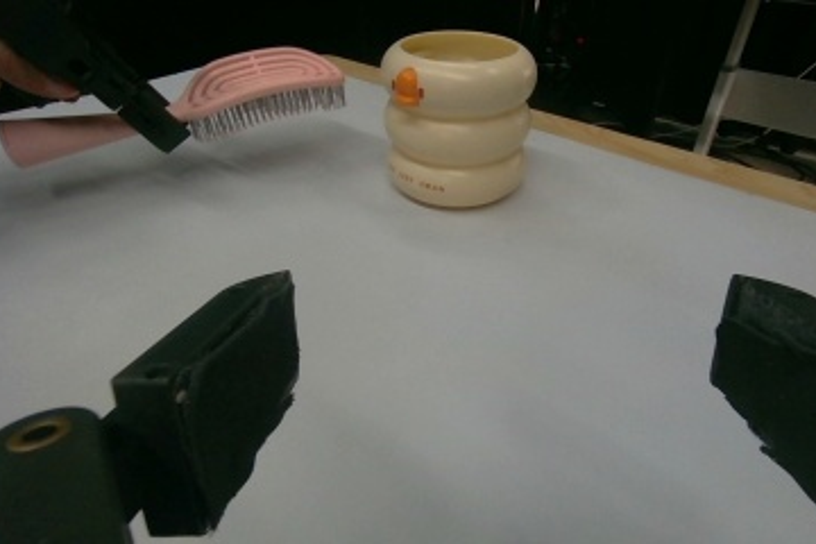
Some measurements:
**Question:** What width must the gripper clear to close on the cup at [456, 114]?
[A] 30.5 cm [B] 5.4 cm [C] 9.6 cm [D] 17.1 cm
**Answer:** [C]

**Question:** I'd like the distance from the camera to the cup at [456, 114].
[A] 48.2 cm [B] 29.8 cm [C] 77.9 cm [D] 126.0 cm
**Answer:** [B]

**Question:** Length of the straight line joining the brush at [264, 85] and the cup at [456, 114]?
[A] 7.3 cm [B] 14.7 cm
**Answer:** [B]

